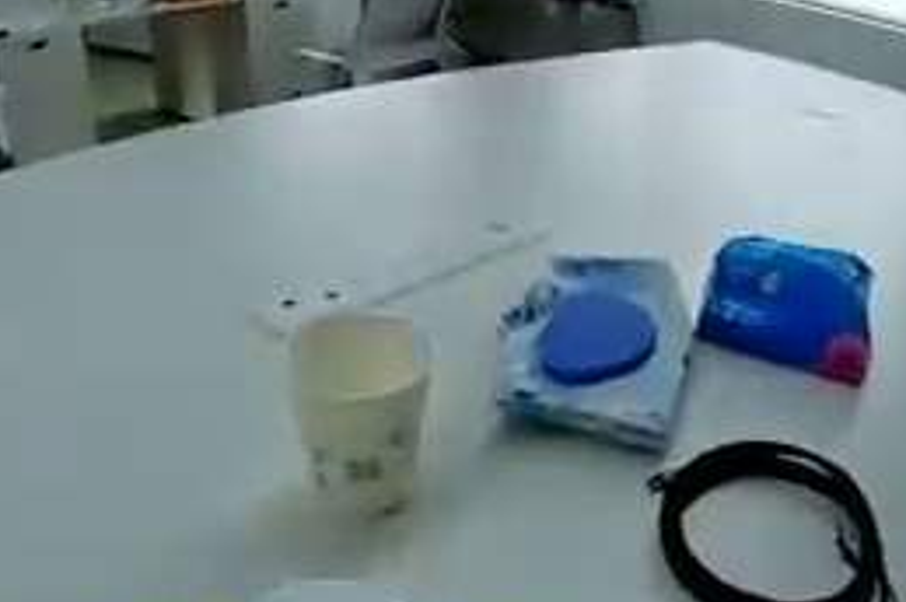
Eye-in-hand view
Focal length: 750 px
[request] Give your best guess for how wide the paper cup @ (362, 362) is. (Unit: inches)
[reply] I'd put it at 2.3 inches.
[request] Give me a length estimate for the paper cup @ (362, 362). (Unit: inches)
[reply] Roughly 3.9 inches.
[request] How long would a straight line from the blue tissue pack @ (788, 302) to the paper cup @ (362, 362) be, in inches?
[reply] Roughly 12.3 inches.
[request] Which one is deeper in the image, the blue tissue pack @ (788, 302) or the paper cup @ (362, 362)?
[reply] Farther: the blue tissue pack
